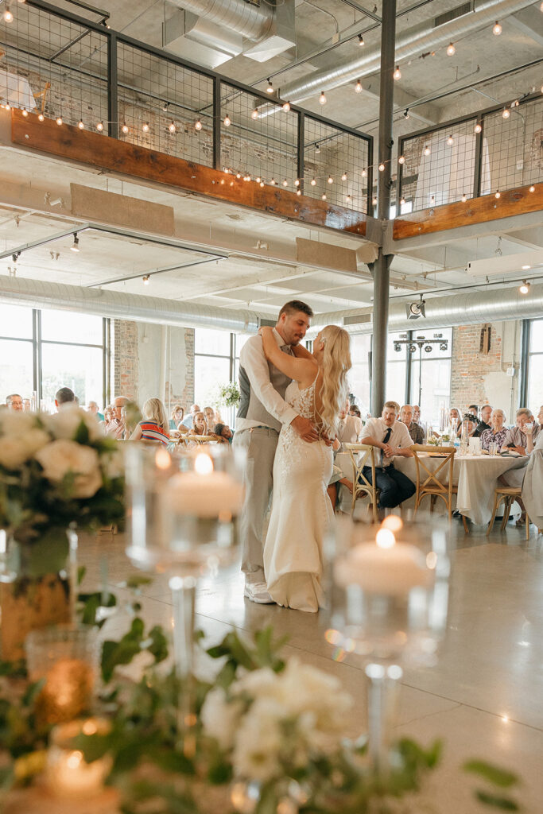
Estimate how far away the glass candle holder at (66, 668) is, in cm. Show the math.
Edge pixels: (61, 625), (61, 723)
Real size ~ 14.1 cm
Size in the image = 723 - 625 = 98 px
Focal length ~ 680 px
Distance = focal length * real size / size in the image = 680 * 14.1 / 98 = 97.8 cm
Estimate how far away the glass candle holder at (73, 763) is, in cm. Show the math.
Edge pixels: (76, 720), (76, 797)
Real size ~ 9.0 cm
Size in the image = 797 - 720 = 77 px
Distance = focal length * real size / size in the image = 680 * 9.0 / 77 = 79.5 cm
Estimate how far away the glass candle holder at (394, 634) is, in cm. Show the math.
Edge pixels: (385, 518), (383, 755)
Real size ~ 27.2 cm
Size in the image = sqrt((385 - 383)**2 + (755 - 518)**2) = 237 px
Distance = focal length * real size / size in the image = 680 * 27.2 / 237 = 78.0 cm
